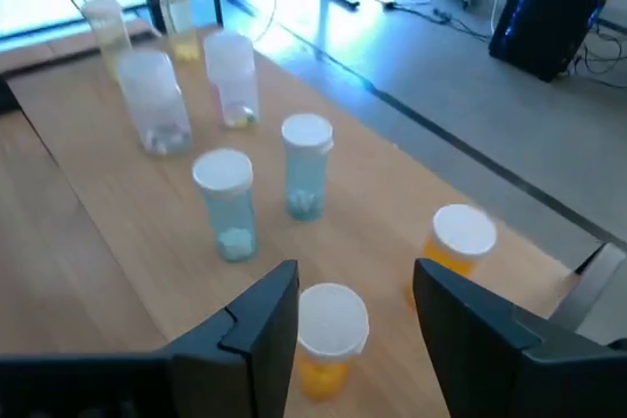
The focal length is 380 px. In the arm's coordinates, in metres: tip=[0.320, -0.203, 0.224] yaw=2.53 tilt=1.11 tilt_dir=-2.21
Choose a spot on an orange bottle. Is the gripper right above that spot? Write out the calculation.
Orange bottle: pixel (329, 337)
Going straight down, the gripper lands at: (354, 313)
Offset right in the picture ~ -0.009 m
Offset up in the picture ~ -0.009 m
Picture right, in the arm's axes = (cos(yaw), sin(yaw)) = (cos(2.53), sin(2.53)) = (-0.819, 0.574)
Picture up, in the arm's axes = (-sin(yaw), cos(yaw)) = (-0.574, -0.819)
Move = offset right * picture right + offset up * picture up = -0.009 * (-0.819, 0.574) + (-0.009) * (-0.574, -0.819) = (0.013, 0.002) m
Goal = tip + move = (0.320, -0.203) + (0.013, 0.002) = (0.333, -0.201) m
Distance to move = sqrt(0.013**2 + 0.002**2) = 0.013 m
Lined up (within 0.02 m)? 0.013 < 0.02, so yes
